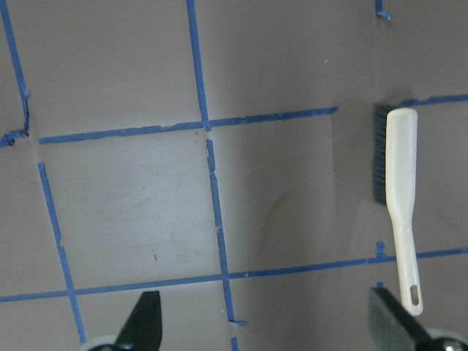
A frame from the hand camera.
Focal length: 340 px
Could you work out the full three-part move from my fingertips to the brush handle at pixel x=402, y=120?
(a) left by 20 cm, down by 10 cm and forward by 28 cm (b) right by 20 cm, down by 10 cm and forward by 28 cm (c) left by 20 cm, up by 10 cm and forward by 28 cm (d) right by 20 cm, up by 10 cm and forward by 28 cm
d
